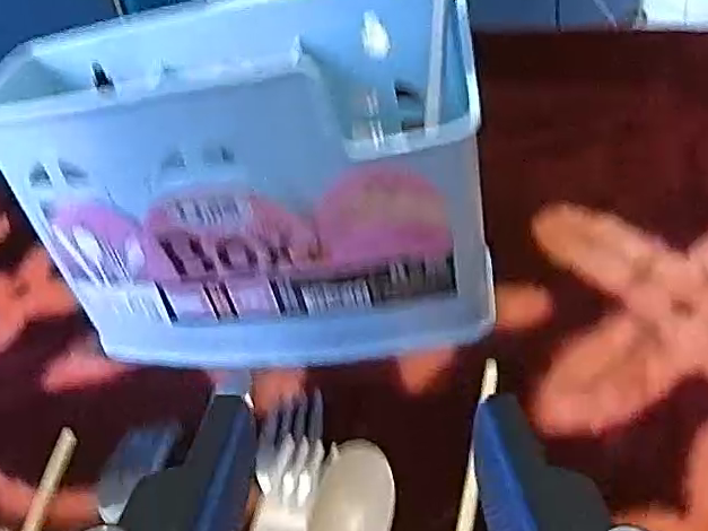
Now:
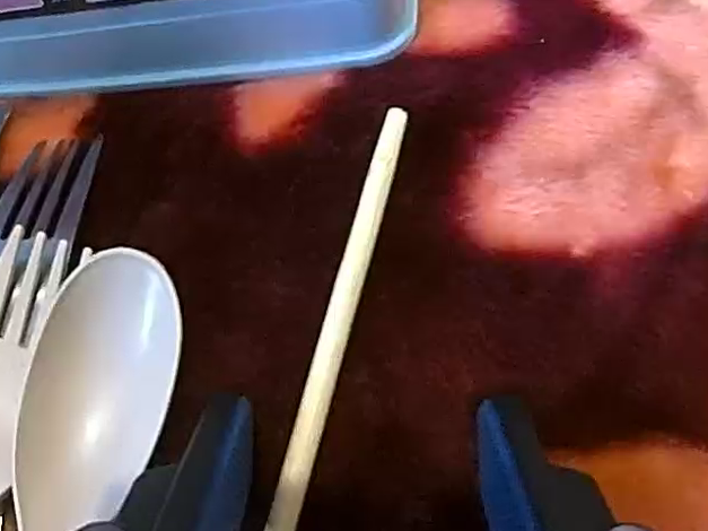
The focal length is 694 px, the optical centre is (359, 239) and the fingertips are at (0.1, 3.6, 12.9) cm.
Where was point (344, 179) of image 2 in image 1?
[466, 406]
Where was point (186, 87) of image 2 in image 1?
[366, 360]
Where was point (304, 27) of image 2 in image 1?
[434, 323]
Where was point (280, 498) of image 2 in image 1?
out of view
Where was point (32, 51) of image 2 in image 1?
[264, 338]
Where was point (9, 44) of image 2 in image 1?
[249, 333]
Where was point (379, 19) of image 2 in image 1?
[476, 314]
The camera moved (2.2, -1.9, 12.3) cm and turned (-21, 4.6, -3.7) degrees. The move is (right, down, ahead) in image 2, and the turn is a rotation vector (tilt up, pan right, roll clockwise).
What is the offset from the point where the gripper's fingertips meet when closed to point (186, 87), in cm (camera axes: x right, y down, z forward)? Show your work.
Match in image 1: (366, 360)
Lens distortion: small
Corrected for the turn = (366, 360) rotated by (21, -4.6, 3.7) degrees = (310, 101)
Shift in x = 310 - 186 = 124 px
Pixels from centre = 310 - 359 = -49 px
Depth = (focal length * move right - pixels from centre * move ahead) / shift = (694 * 2.2 - (-49) * 12.3) / 124 = (1526.8 - (-602.7)) / 124 = 2129.5 / 124 = 17.2 cm
Right of the camera ≈ -4.5 cm
Down from the camera ≈ -3.9 cm
Offset = (right, down, depth) - fingertips = (-4.5, -3.9, 17.2) - (0.1, 3.6, 12.9) = (-4.6, -7.5, 4.3) cm
Between the fingers? no
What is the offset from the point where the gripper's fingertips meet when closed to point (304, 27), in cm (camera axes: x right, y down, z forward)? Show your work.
Match in image 1: (434, 323)
Lens distortion: small
Corrected for the turn = (434, 323) rotated by (21, -4.6, 3.7) degrees = (381, 68)
Shift in x = 381 - 304 = 77 px
Pixels from centre = 381 - 359 = 22 px
Depth = (focal length * move right - pixels from centre * move ahead) / shift = (694 * 2.2 - 22 * 12.3) / 77 = (1526.8 - 270.6) / 77 = 1256.2 / 77 = 16.3 cm
Right of the camera ≈ -1.4 cm
Down from the camera ≈ -5.2 cm
Offset = (right, down, depth) - fingertips = (-1.4, -5.2, 16.3) - (0.1, 3.6, 12.9) = (-1.5, -8.8, 3.4) cm
Between the fingers? no
